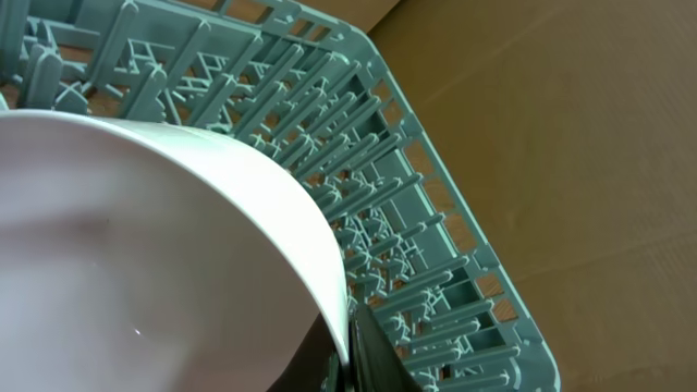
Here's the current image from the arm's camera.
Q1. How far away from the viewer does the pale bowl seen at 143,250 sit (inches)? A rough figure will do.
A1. 5in

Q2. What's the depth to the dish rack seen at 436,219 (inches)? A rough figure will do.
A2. 16in

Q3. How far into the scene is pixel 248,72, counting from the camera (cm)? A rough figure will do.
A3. 40cm

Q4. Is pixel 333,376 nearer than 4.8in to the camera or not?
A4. Yes

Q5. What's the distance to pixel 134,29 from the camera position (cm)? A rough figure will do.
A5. 30cm

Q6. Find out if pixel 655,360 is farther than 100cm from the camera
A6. No

